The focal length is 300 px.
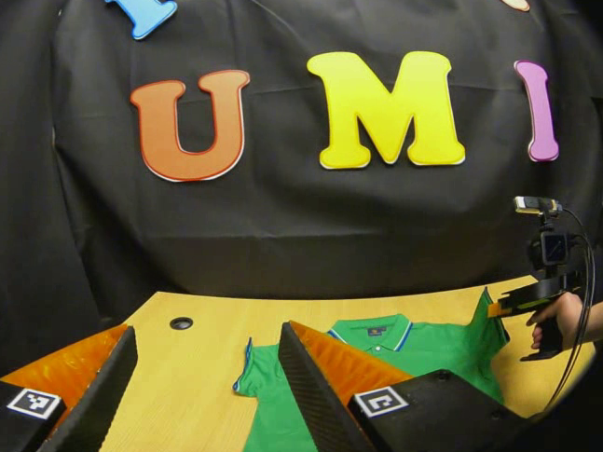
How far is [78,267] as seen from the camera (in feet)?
2.026

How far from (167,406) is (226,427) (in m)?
0.099

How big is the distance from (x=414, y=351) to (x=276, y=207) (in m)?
0.447

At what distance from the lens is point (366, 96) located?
58.0cm

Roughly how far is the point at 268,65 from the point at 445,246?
621mm

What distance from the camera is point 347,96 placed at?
0.584m

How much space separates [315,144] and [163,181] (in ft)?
1.197

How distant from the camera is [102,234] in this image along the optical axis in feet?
2.130

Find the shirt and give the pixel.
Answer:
(292, 445)

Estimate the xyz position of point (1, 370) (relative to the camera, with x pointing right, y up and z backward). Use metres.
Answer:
(-0.691, -0.454, -0.364)

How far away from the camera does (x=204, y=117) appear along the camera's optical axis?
610mm

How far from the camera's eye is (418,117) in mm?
582

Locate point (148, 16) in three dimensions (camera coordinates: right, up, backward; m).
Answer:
(-0.360, 0.656, -0.537)

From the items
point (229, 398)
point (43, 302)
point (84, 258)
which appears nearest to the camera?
point (229, 398)

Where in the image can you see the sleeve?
[491,310]

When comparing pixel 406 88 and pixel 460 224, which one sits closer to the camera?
pixel 406 88

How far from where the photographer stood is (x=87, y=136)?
1.818 feet

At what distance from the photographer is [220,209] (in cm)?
65.6

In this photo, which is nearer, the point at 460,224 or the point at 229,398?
the point at 229,398
